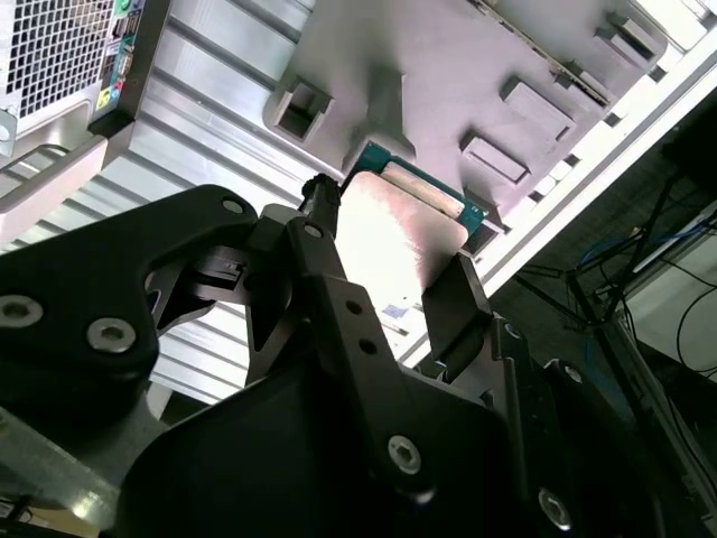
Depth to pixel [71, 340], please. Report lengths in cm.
6.1 centimetres
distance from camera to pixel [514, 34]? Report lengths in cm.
29.9 centimetres
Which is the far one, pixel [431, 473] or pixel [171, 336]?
Pixel [171, 336]
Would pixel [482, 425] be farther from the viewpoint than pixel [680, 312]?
Nope
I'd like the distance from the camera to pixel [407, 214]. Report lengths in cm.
14.2 centimetres
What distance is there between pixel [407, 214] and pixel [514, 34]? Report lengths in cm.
23.0 centimetres
